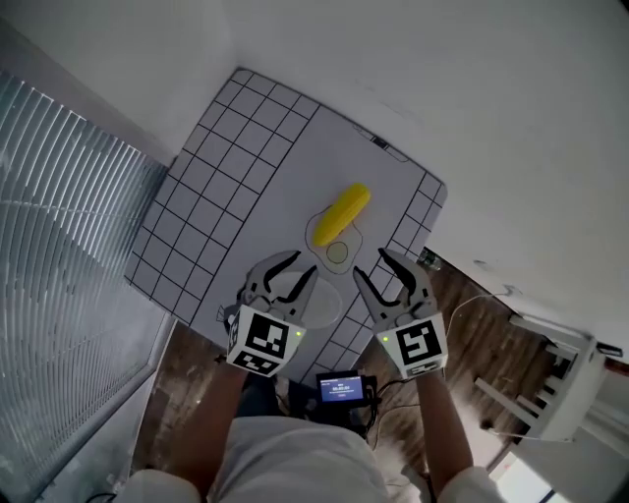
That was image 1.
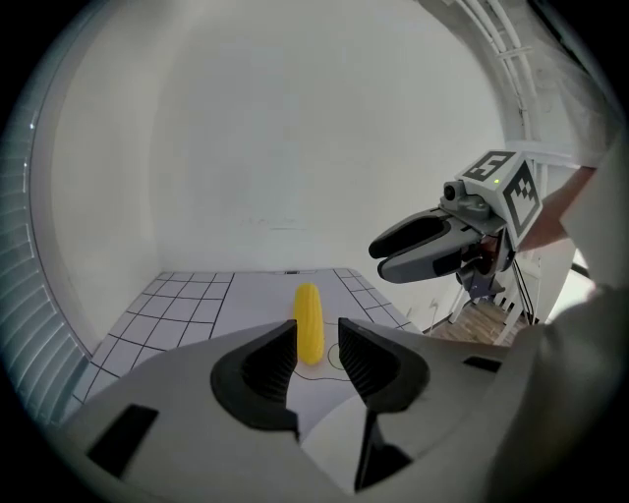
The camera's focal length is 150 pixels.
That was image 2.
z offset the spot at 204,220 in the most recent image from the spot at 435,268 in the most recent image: 22 cm
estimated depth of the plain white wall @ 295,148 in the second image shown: 32 cm
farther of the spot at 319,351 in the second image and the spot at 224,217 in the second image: the spot at 224,217 in the second image
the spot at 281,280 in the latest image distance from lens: 38 cm
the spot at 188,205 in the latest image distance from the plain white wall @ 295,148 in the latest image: 30 cm
